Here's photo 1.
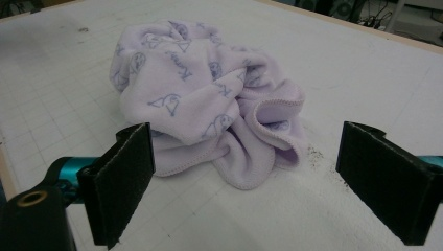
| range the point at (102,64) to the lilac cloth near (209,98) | 250 mm |
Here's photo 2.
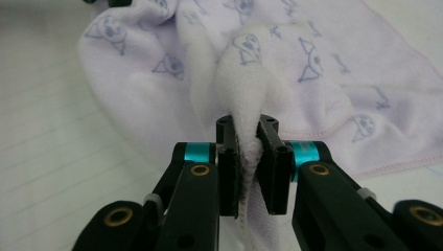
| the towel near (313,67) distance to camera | 181 mm |
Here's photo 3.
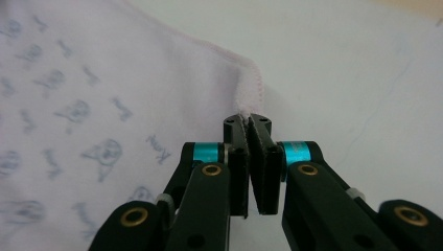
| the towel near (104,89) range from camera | 183 mm |
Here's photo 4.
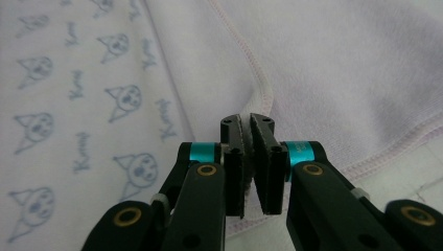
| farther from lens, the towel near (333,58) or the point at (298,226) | the towel near (333,58) |
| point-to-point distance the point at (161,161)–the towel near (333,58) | 142 mm |
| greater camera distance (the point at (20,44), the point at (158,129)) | the point at (20,44) |
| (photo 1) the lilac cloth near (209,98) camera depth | 161 mm |
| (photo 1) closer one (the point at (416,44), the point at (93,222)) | the point at (93,222) |
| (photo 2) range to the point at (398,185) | 163 mm |
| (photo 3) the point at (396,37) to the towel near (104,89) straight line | 230 mm |
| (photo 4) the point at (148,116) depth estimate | 153 mm |
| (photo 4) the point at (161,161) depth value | 136 mm |
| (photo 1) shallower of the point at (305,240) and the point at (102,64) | the point at (305,240) |
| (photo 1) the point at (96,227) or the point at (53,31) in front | the point at (96,227) |
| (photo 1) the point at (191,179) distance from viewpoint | 194 mm |
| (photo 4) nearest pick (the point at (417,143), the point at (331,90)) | the point at (417,143) |
